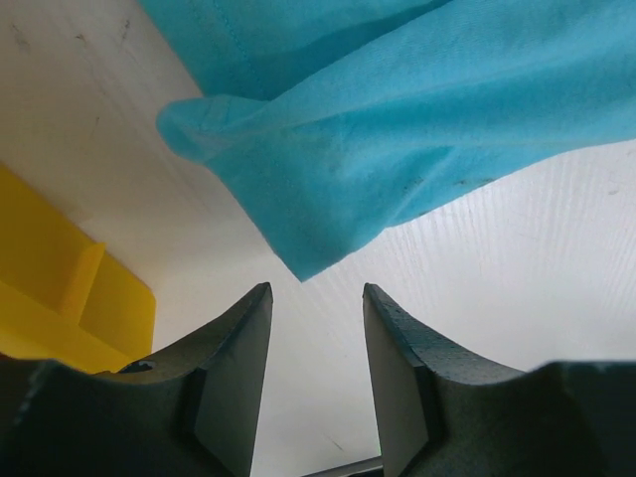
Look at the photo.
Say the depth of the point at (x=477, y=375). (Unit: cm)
Around 6.3cm
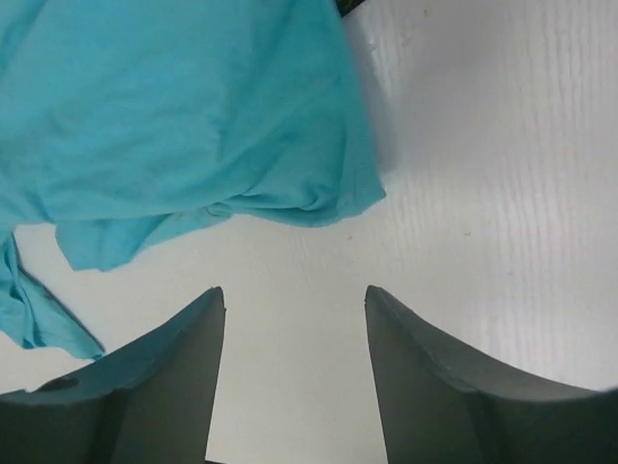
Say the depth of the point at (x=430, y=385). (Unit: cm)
Around 7.7cm
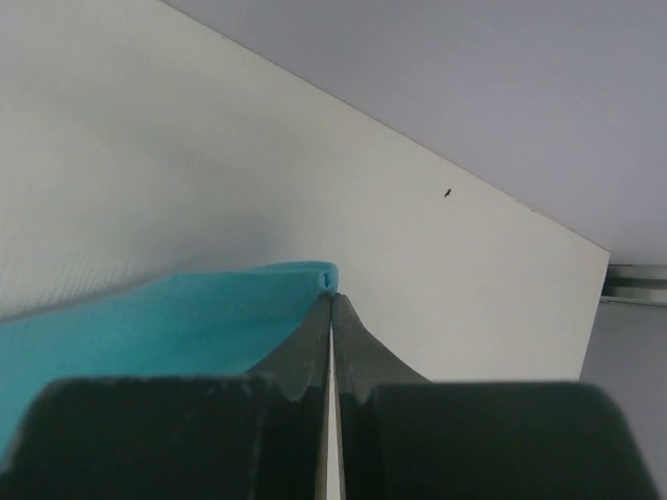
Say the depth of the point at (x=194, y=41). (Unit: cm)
Around 22.7cm
